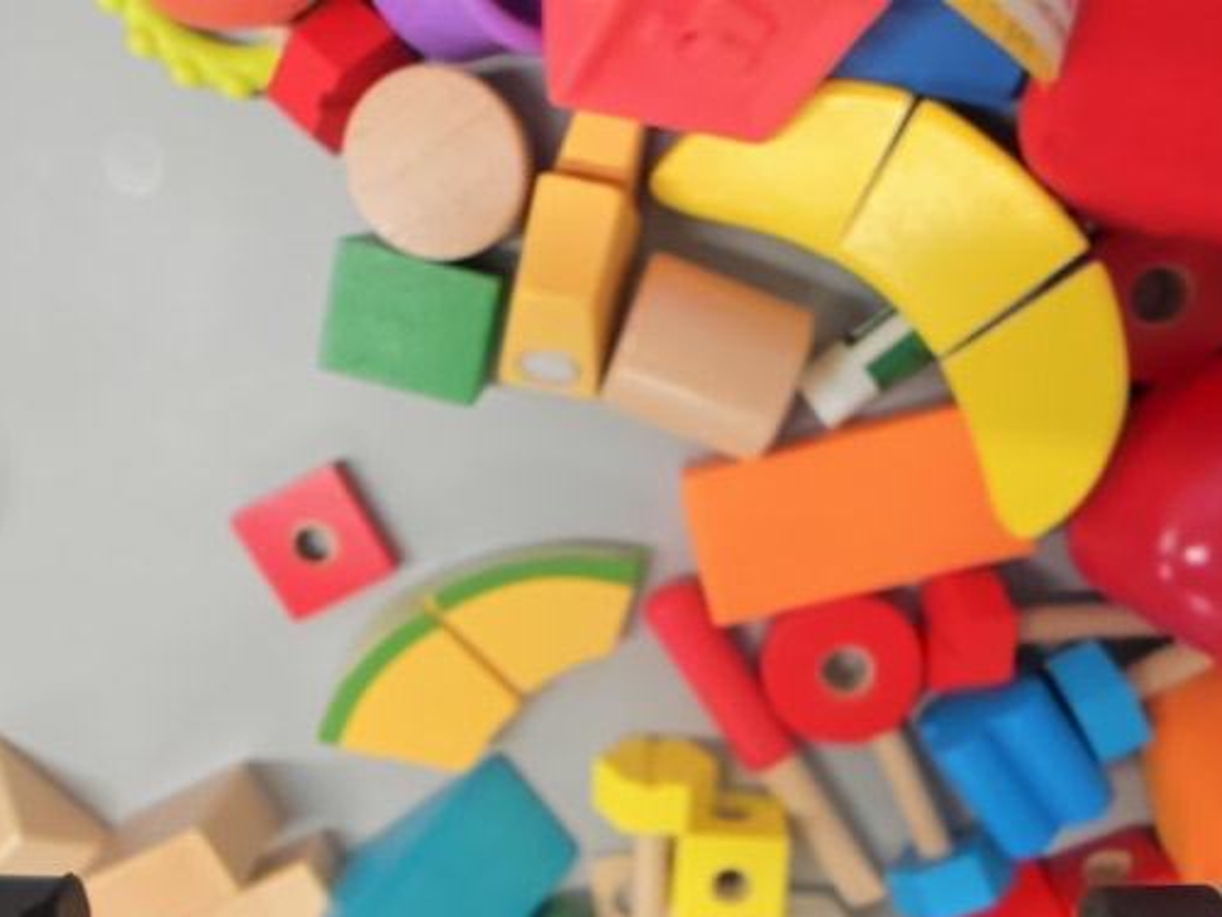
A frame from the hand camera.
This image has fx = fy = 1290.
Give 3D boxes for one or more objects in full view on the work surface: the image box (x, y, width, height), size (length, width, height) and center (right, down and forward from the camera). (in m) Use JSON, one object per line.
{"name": "toy melon slice", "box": [427, 546, 217, 149], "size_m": [0.055, 0.037, 0.019], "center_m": [-0.016, 0.040, 0.356]}

